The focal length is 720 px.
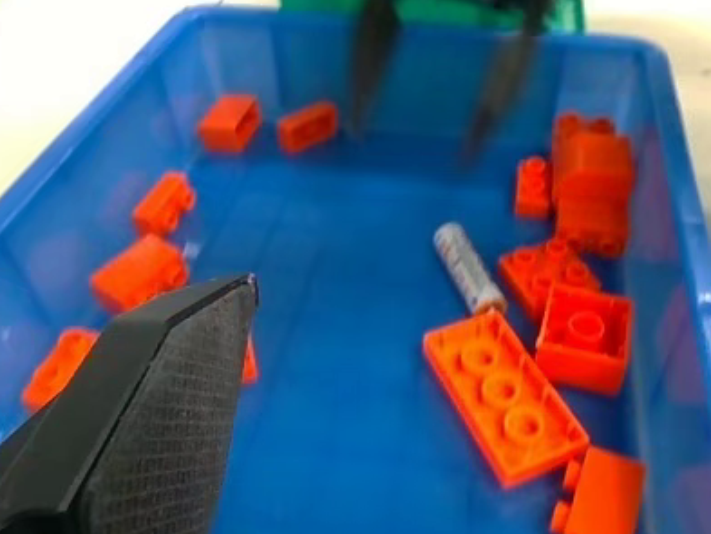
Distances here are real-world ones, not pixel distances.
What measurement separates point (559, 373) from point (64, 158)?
0.189 m

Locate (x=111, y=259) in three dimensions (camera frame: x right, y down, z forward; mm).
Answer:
(-96, -3, 293)

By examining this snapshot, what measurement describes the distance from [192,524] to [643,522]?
165 mm

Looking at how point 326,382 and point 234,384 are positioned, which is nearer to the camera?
point 234,384

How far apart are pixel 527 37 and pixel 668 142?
76 millimetres

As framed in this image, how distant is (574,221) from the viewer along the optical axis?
28.5cm

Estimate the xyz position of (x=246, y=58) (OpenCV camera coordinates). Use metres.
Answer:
(-0.053, -0.104, 0.358)

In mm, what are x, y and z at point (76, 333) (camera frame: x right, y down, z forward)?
(-96, 23, 259)

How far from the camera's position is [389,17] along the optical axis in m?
0.313

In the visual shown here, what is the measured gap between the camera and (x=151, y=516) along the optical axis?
6.9 centimetres

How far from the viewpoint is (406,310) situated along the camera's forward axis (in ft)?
0.897

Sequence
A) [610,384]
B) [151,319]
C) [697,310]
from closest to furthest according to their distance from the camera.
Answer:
[151,319], [697,310], [610,384]

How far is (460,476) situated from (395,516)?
0.077 feet

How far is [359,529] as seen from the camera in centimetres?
21.2

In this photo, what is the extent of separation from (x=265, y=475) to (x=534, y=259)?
5.00 inches

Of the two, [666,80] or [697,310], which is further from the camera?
[666,80]

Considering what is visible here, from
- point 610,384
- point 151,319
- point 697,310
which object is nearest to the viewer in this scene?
point 151,319

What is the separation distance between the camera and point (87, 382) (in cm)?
7.1

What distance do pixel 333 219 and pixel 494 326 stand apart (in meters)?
0.098

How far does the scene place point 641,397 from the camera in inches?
8.88

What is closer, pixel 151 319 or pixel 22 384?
pixel 151 319

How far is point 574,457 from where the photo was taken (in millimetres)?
216

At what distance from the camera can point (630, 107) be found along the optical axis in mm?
314
